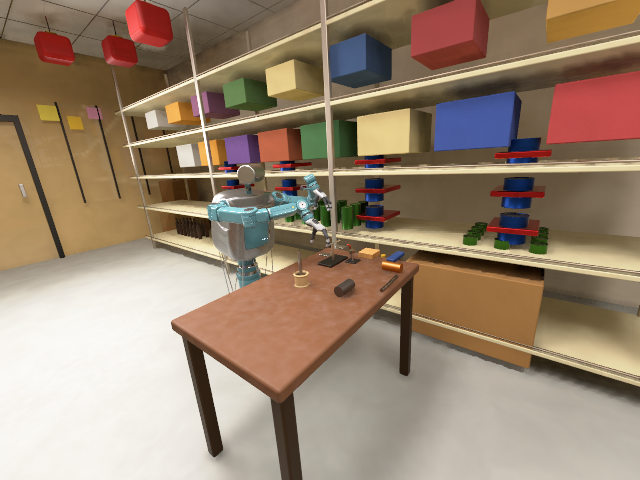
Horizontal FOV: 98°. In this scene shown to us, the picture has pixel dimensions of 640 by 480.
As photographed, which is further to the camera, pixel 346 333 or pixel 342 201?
pixel 342 201

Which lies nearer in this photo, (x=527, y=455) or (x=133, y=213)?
(x=527, y=455)

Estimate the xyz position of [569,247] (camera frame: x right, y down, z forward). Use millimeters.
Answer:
(1510, 45, 1688)

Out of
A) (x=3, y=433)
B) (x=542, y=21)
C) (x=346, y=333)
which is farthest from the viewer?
(x=542, y=21)

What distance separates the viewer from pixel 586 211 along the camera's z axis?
234.5cm

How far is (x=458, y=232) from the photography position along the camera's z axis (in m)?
2.137

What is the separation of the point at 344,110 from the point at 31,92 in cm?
515.0

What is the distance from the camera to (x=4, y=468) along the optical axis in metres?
1.347

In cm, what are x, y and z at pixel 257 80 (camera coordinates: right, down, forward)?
(-68.6, -175.1, 306.2)

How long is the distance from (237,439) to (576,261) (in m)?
1.998

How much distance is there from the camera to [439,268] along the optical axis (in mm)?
1846

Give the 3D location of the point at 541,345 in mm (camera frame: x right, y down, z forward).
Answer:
(1320, 629, 1662)

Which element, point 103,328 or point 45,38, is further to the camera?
point 45,38

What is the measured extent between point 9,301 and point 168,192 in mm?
2886

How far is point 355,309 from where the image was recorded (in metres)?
1.144

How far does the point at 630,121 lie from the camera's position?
4.078 feet

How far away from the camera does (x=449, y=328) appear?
6.250ft

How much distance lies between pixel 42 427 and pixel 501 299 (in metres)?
2.719

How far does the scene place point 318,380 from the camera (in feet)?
5.777

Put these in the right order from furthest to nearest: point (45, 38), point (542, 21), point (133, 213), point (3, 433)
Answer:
point (133, 213), point (45, 38), point (542, 21), point (3, 433)

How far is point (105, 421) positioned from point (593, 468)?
2405mm

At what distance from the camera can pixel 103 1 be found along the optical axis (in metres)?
3.252

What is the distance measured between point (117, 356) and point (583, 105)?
326.3 centimetres
